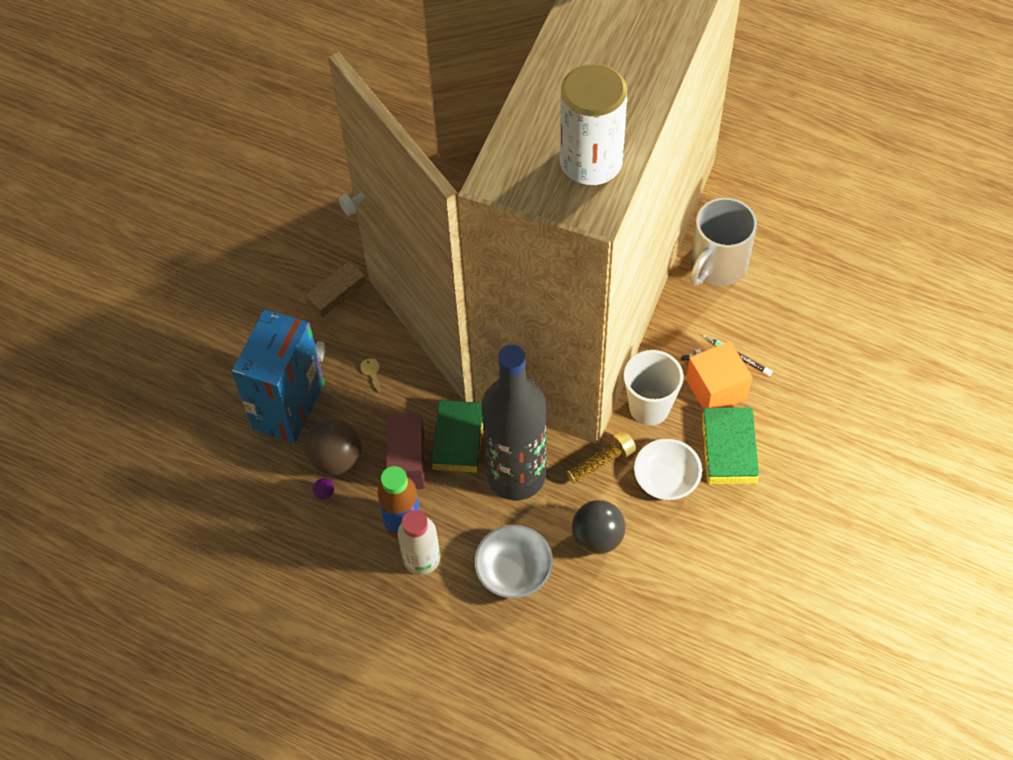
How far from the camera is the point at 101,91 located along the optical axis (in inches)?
89.77

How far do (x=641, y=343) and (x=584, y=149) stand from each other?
1.762 ft

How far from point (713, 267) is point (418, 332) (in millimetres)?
404

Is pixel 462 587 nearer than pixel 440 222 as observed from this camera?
No

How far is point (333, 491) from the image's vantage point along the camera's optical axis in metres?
1.94

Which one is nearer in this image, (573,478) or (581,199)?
(581,199)

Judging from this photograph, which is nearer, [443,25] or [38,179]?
[443,25]

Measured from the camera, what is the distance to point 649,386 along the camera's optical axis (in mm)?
2003

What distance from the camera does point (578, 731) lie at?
179.8cm

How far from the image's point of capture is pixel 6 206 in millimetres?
2182

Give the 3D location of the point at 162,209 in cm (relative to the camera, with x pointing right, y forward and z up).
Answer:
(-48.7, 217.4, 24.2)

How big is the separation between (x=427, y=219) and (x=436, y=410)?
373 mm

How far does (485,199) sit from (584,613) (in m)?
0.55

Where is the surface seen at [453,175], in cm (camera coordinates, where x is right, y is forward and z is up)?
(-7.6, 219.1, 29.2)

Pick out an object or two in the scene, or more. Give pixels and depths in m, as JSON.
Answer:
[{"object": "mug", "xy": [725, 231], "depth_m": 2.108}, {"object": "ball", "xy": [598, 526], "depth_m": 1.854}]

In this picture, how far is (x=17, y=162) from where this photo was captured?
221.9 centimetres

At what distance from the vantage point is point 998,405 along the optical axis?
6.541ft

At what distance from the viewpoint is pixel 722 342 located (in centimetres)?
204.8
